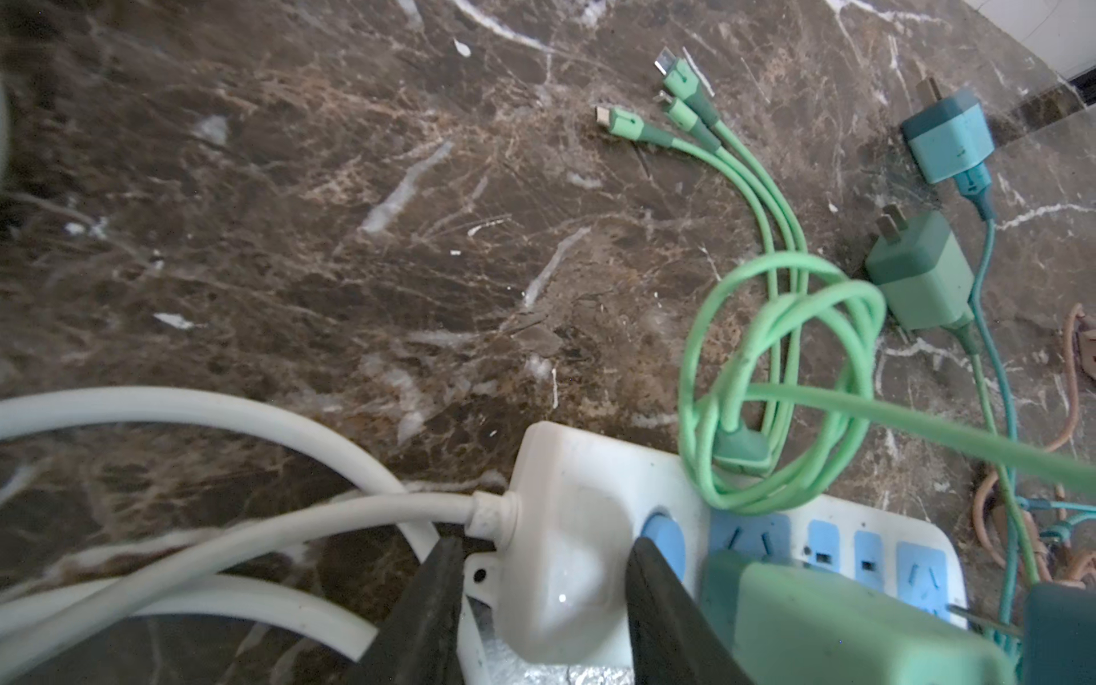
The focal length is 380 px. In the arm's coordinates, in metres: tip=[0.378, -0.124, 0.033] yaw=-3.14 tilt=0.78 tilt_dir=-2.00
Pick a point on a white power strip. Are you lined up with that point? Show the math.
White power strip: pixel (591, 483)
Where the gripper would land if lowered vertically: (539, 564)
Error right in the image: about 0.012 m
Error up in the image: about 0.018 m
Image right, in the arm's axes = (cos(yaw), sin(yaw)) = (cos(-3.14), sin(-3.14)) = (-1.000, -0.002)
Image up, in the arm's axes = (-sin(yaw), cos(yaw)) = (0.002, -1.000)
Move = error right * image right + error up * image up = 0.012 * (-1.000, -0.002) + 0.018 * (0.002, -1.000) = (-0.012, -0.018) m
Target = tip + move = (0.378, -0.124) + (-0.012, -0.018) = (0.366, -0.142) m
Length of the move = sqrt((-0.012)^2 + (-0.018)^2) = 0.022 m
Lined up (within 0.02 m)? 0.022 >= 0.02, so no
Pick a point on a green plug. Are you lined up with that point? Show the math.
Green plug: pixel (919, 269)
Where the gripper would land if lowered vertically: (539, 564)
Error right in the image: about 0.209 m
Error up in the image: about 0.105 m
Image right, in the arm's axes = (cos(yaw), sin(yaw)) = (cos(-3.14), sin(-3.14)) = (-1.000, -0.002)
Image up, in the arm's axes = (-sin(yaw), cos(yaw)) = (0.002, -1.000)
Move = error right * image right + error up * image up = 0.209 * (-1.000, -0.002) + 0.105 * (0.002, -1.000) = (-0.209, -0.105) m
Target = tip + move = (0.378, -0.124) + (-0.209, -0.105) = (0.169, -0.229) m
Length of the move = sqrt((-0.209)^2 + (-0.105)^2) = 0.234 m
Lined up (within 0.02 m)? 0.234 >= 0.02, so no
